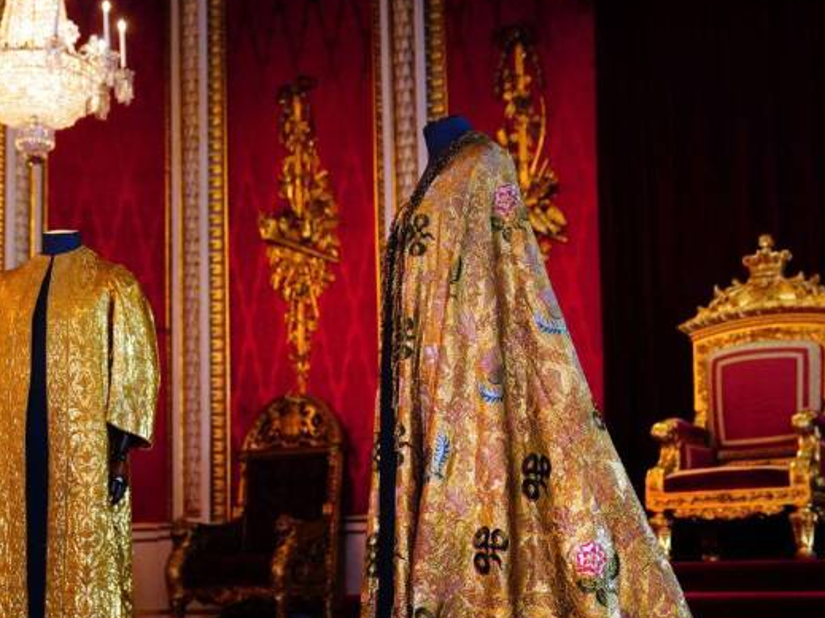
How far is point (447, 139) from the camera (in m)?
2.961
